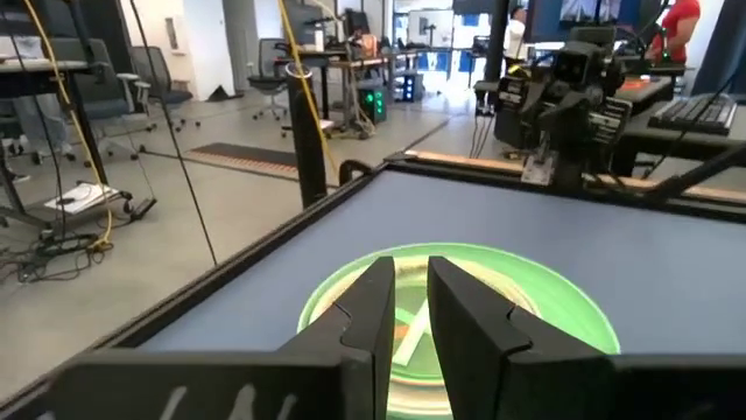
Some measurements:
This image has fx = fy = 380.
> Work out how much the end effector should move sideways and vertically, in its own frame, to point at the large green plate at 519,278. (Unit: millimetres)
right 133 mm, then down 135 mm
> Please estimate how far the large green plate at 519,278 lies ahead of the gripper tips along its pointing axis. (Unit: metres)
approx. 0.239 m
